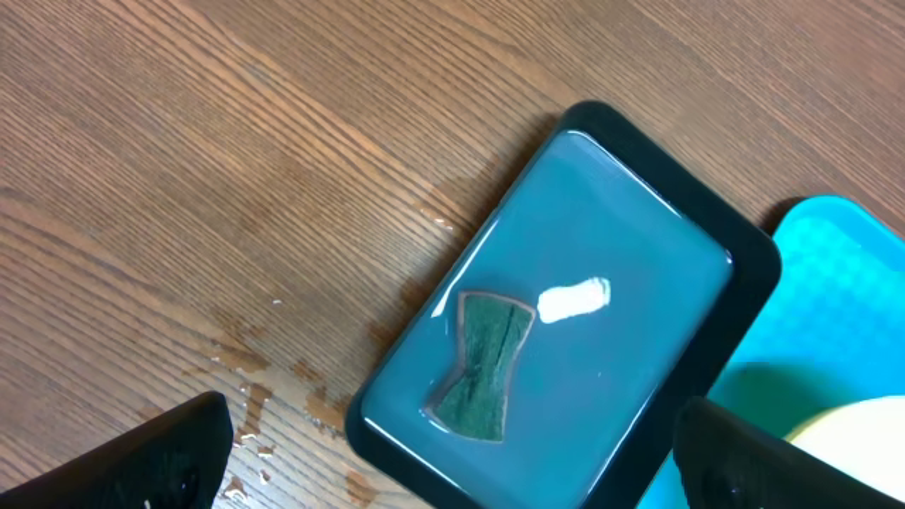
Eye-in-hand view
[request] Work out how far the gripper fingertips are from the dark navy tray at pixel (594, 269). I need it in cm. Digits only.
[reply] 25.7
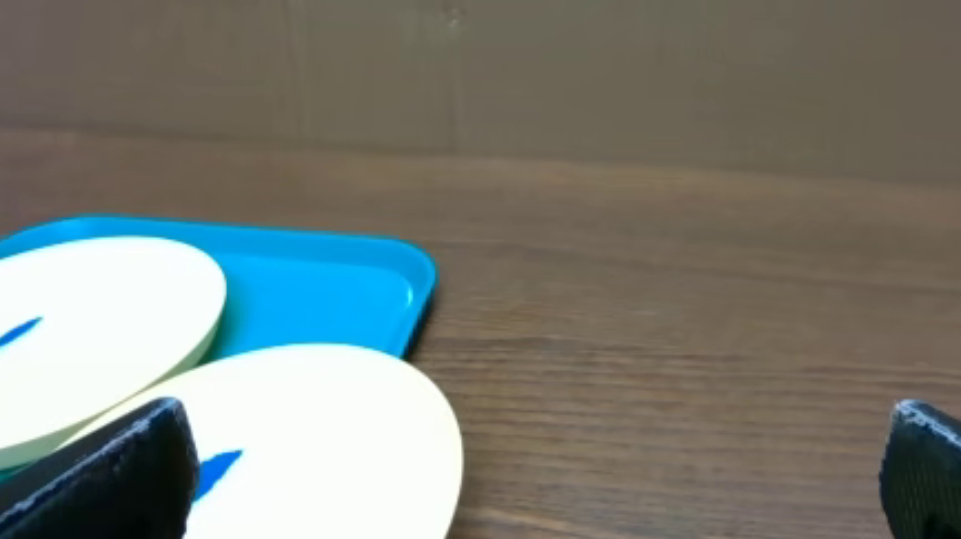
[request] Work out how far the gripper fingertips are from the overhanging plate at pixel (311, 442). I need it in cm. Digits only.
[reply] 25.9
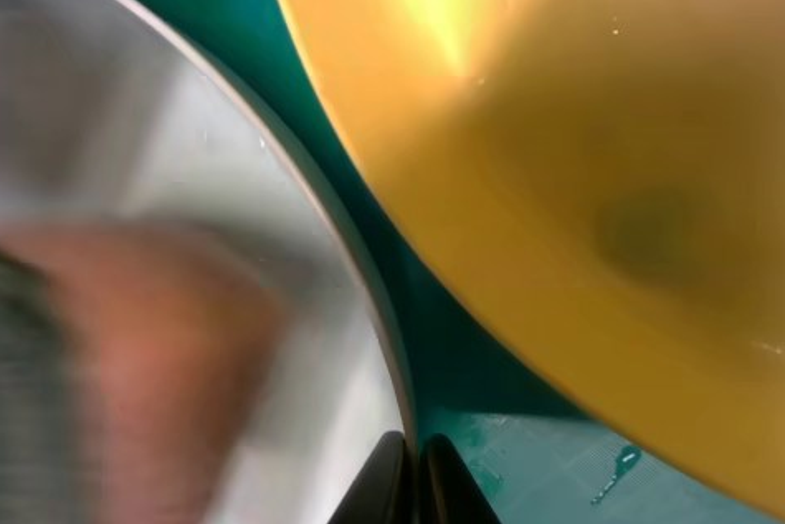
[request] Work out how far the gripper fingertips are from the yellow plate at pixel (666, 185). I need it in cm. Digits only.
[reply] 6.3
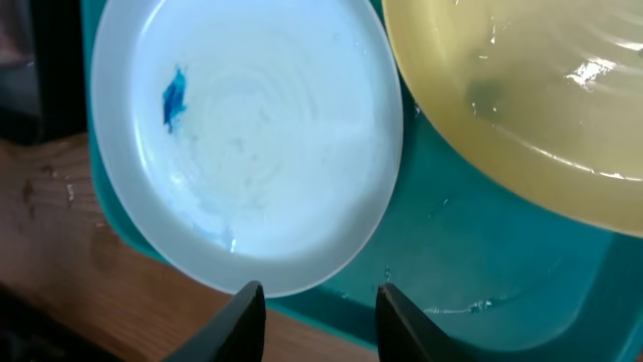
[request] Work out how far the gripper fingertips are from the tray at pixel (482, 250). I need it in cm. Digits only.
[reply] 8.6
